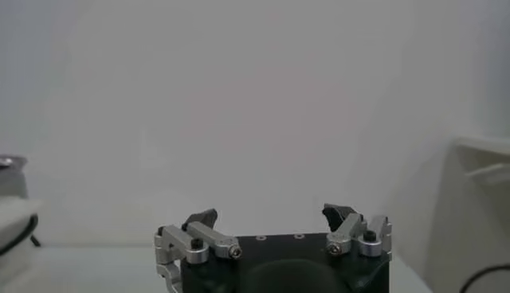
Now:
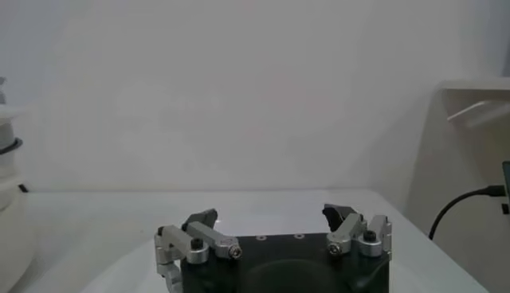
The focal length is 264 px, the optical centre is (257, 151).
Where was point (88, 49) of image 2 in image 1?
[105, 109]
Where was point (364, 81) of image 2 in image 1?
[377, 137]
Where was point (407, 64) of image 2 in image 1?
[420, 121]
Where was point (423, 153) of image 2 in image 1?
[442, 209]
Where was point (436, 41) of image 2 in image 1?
[449, 97]
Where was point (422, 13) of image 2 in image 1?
[433, 71]
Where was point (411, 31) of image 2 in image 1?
[423, 89]
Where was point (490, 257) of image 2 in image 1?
out of view
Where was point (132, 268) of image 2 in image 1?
out of view
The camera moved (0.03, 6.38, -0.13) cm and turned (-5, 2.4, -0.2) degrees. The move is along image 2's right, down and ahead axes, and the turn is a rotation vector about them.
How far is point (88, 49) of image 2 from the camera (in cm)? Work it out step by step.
In image 1: (105, 109)
Lens distortion: small
Corrected for the turn = (105, 109) rotated by (5, -2.4, 0.2) degrees = (87, 83)
Parallax in y = 83 - 49 = 34 px
Pixels from centre = 83 - 151 = -68 px
Depth = (focal length × move down - pixels from centre × move ahead) / parallax = (264 × 6.38 - (-68) × (-0.13)) / 34 = (1684.32 - 8.84) / 34 = 1675.48 / 34 = 49.3 cm
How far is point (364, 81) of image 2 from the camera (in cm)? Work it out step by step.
In image 1: (377, 137)
Lens distortion: small
Corrected for the turn = (377, 137) rotated by (5, -2.4, 0.2) degrees = (365, 115)
Parallax in y = 115 - 81 = 34 px
Pixels from centre = 115 - 151 = -36 px
Depth = (focal length × move down - pixels from centre × move ahead) / parallax = (264 × 6.38 - (-36) × (-0.13)) / 34 = (1684.32 - 4.68) / 34 = 1679.64 / 34 = 49.4 cm
